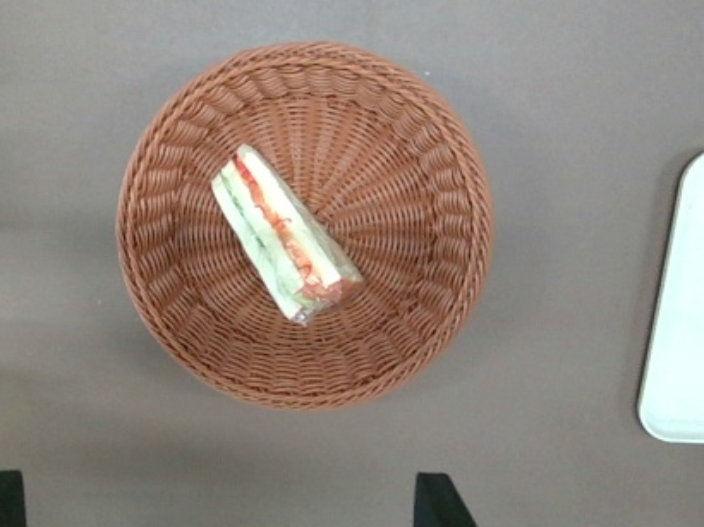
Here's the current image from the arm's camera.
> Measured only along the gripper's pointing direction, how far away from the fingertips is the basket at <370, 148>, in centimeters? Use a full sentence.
In the gripper's forward direction, the gap from the tips to the basket at <370, 148> measures 40 centimeters.
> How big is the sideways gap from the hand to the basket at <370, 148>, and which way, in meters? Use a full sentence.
The arm's lateral step to align the jaws with the basket at <370, 148> is 0.09 meters right.
